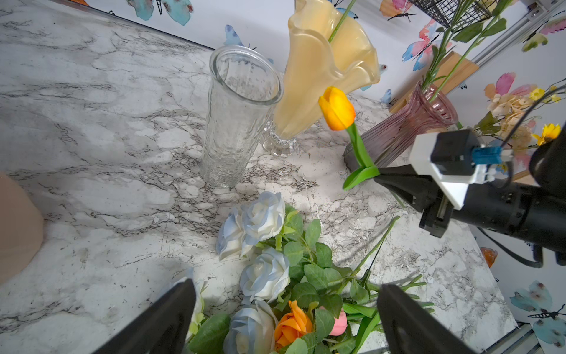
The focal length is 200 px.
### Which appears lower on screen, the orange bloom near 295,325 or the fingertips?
the orange bloom near 295,325

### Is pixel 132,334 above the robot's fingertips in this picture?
no

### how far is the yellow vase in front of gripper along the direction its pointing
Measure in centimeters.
20.4

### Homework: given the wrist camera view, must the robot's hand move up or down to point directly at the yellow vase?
up

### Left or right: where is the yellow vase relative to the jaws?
right

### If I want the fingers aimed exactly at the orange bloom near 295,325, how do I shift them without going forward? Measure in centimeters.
1.1 to the right, 14.1 down

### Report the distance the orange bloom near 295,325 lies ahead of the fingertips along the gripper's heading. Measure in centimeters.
6.4

